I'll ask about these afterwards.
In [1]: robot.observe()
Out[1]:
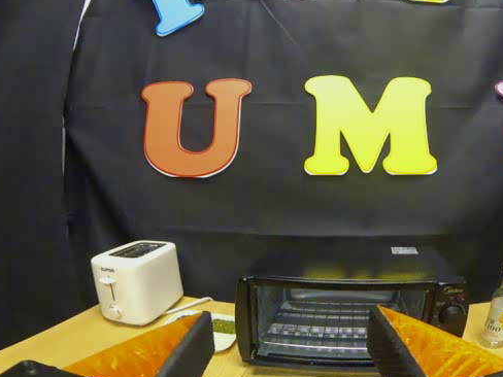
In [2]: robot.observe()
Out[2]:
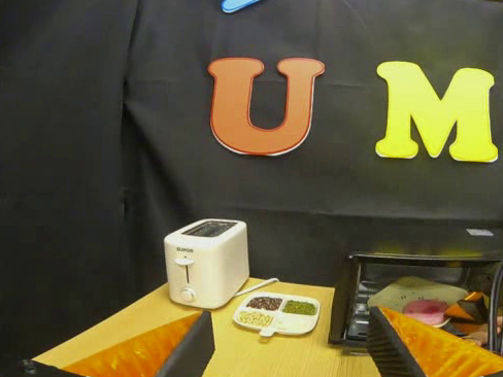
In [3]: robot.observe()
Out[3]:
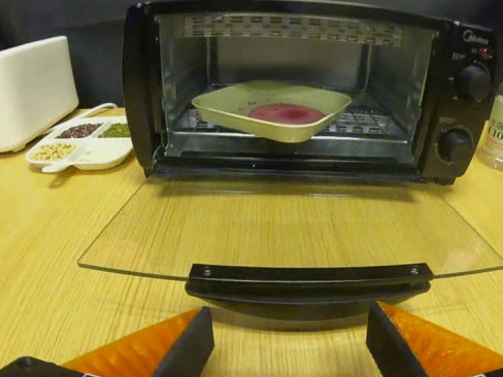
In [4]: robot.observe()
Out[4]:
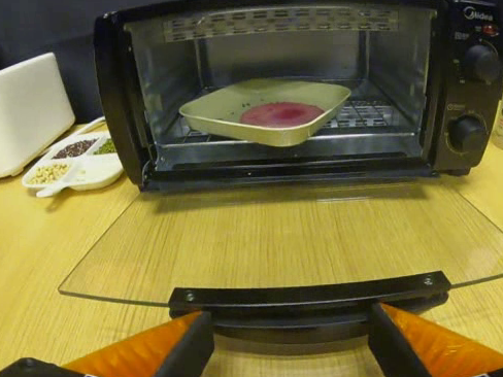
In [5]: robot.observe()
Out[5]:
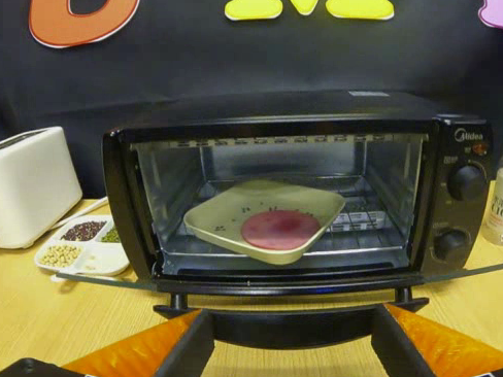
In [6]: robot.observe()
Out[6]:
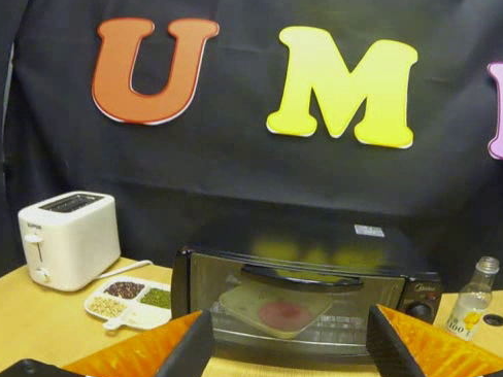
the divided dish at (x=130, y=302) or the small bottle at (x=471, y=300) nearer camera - The small bottle
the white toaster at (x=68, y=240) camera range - 51.9 cm
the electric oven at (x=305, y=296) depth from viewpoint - 39.3 cm
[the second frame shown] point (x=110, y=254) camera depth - 86.7 cm
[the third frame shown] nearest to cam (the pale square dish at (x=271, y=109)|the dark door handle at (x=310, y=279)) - The dark door handle
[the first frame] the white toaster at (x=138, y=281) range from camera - 61.8 cm
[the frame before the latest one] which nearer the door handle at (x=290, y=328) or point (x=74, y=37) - The door handle at (x=290, y=328)
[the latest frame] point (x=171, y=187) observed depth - 75.8 cm
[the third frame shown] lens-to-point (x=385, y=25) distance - 24.0 cm
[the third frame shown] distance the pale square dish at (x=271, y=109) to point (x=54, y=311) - 30.6 cm
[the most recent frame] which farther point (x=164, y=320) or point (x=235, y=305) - Point (x=164, y=320)
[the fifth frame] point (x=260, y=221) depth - 35.6 cm
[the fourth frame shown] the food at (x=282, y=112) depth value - 32.0 cm
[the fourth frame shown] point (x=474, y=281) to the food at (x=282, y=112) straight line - 24.7 cm
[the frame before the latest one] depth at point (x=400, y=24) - 53.3 cm
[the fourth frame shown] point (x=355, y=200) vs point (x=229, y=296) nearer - Point (x=229, y=296)
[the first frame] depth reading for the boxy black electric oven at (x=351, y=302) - 64.3 cm
